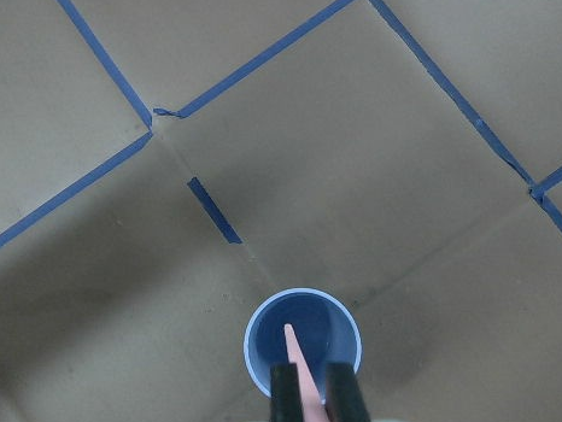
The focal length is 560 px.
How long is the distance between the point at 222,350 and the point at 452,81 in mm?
316

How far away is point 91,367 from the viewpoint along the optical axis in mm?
485

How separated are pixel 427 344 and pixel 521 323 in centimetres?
8.1

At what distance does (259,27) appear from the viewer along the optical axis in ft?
1.706

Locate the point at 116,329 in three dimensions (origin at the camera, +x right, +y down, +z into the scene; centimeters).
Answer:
(-14.4, 10.4, 48.8)

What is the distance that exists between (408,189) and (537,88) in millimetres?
150

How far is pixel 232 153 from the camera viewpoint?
0.505 meters

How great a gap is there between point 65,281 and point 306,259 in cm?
21.5

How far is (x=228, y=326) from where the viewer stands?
48.5 cm

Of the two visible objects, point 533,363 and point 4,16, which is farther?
point 4,16

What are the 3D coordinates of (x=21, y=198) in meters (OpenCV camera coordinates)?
(-0.238, -0.012, 0.508)

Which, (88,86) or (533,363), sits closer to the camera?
(533,363)

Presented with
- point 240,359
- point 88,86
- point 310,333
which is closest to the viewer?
point 310,333

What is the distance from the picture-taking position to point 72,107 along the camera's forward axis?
20.36 inches

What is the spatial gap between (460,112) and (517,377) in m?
0.232

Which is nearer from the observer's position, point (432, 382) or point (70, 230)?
point (432, 382)

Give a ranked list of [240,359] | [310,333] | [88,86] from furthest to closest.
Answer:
[88,86] > [240,359] > [310,333]

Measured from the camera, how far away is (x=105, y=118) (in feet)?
1.687

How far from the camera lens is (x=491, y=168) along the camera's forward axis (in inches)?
19.41

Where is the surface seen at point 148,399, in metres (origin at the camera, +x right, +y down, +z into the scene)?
(-0.113, 0.161, 0.479)

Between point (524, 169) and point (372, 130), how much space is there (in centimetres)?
13.7

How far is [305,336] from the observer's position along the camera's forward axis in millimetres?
451

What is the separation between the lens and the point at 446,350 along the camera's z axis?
474 mm
